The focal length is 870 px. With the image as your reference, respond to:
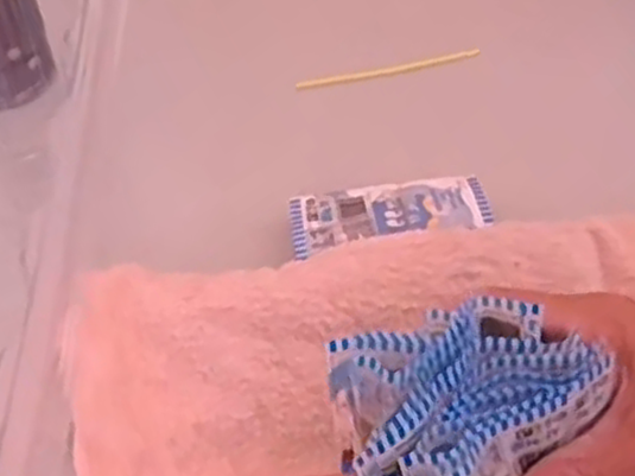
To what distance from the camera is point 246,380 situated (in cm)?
39.3

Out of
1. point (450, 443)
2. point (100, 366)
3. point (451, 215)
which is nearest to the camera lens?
point (450, 443)

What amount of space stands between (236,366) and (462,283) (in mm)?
112

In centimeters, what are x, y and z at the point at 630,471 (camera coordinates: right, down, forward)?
(10.7, 8.0, 30.3)

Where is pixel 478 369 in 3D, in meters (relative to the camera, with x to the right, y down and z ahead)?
(0.055, 0.045, 0.302)

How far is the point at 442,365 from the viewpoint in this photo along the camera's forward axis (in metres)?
0.301

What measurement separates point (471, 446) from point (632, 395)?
2.56 inches

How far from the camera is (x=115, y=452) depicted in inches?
15.05

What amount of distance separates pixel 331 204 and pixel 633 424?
0.210 meters

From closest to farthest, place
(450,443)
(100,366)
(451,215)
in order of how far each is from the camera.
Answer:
(450,443) → (100,366) → (451,215)

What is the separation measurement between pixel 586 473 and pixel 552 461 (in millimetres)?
12

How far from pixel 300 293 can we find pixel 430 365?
4.24 inches

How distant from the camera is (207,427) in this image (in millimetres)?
389

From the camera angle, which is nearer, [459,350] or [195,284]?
[459,350]

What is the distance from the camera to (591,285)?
409 mm

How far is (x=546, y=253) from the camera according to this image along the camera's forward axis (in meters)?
0.415

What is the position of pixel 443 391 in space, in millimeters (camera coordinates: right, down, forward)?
(42, 52, 297)

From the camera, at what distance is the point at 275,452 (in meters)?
0.390

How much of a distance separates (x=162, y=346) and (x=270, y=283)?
0.057m

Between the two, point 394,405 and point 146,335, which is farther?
point 146,335

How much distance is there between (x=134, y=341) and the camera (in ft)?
1.292

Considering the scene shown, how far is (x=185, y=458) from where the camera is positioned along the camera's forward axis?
386 millimetres

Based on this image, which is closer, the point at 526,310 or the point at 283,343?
the point at 526,310
